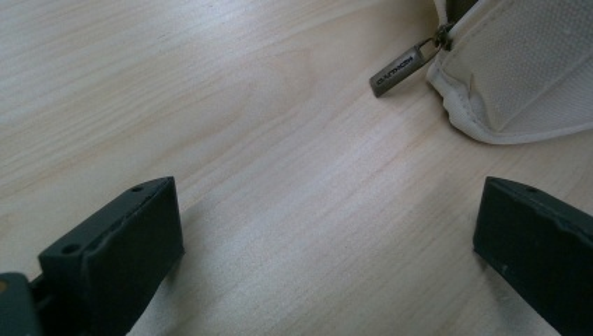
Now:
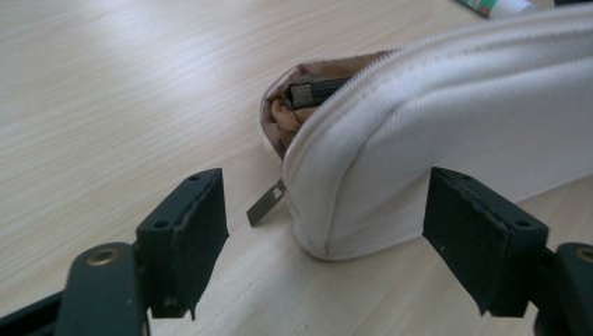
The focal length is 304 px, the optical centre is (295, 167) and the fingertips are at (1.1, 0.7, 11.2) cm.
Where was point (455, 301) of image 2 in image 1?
out of view
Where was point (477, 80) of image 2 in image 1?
out of view
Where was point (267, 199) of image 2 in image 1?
[409, 59]
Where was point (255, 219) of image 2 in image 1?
[383, 87]
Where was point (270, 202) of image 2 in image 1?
[413, 63]
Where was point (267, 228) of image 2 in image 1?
[399, 101]
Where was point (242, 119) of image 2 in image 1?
out of view
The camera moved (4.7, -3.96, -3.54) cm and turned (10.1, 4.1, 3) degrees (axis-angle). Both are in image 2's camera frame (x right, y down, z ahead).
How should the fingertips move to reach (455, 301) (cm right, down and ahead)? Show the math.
Same point in image 1: out of view, so can't triangulate
Depth by eye ≈ 14.4 cm
Right of the camera = (x - centre x) * depth / focal length = (455 - 295) * 14.4 / 304 = 7.6 cm
Down from the camera = (y - centre y) * depth / focal length = (301 - 167) * 14.4 / 304 = 6.3 cm
Offset = (right, down, depth) - fingertips = (7.6, 6.3, 14.4) - (1.1, 0.7, 11.2) = (6.5, 5.6, 3.2) cm
Is that point where the fingertips would close? no
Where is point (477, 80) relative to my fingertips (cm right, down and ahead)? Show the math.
Same point in image 1: out of view, so can't triangulate
Depth by eye ≈ 10.0 cm
Right of the camera = (x - centre x) * depth / focal length = (477 - 295) * 10.0 / 304 = 6.0 cm
Down from the camera = (y - centre y) * depth / focal length = (80 - 167) * 10.0 / 304 = -2.9 cm
Offset = (right, down, depth) - fingertips = (6.0, -2.9, 10.0) - (1.1, 0.7, 11.2) = (4.9, -3.6, -1.2) cm
Is that point where the fingertips would close? no
